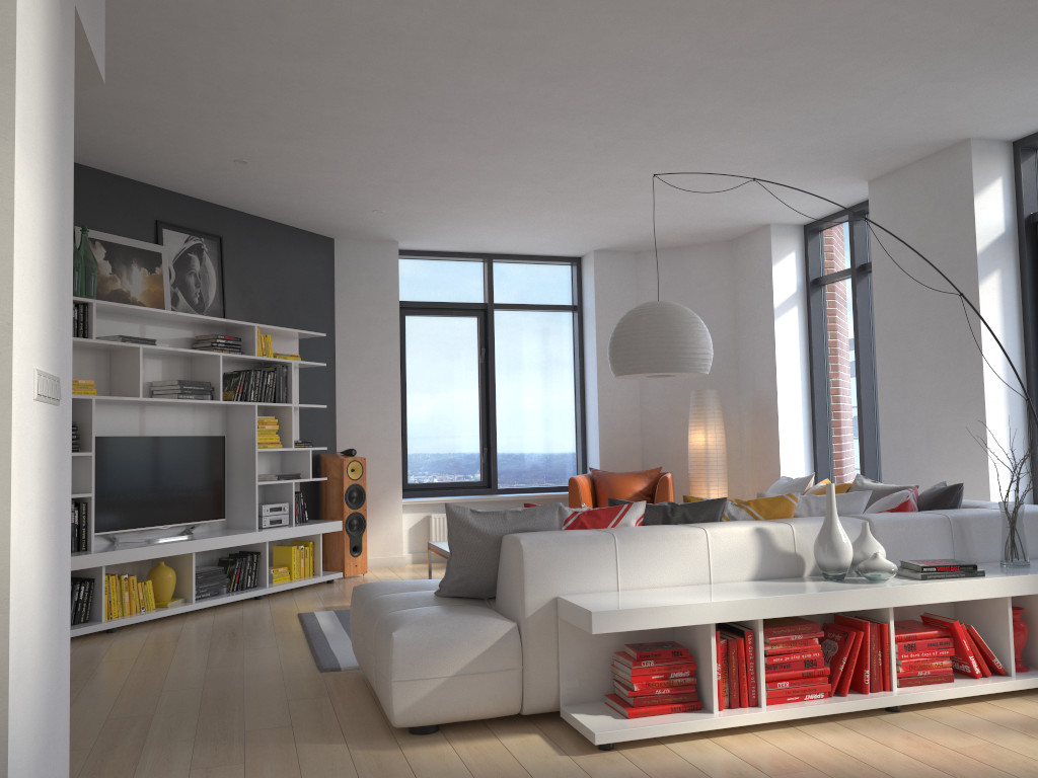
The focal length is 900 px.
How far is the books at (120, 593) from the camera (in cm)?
566.8
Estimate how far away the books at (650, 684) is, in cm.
344.7
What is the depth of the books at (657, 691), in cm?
343.6
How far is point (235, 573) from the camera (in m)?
6.510
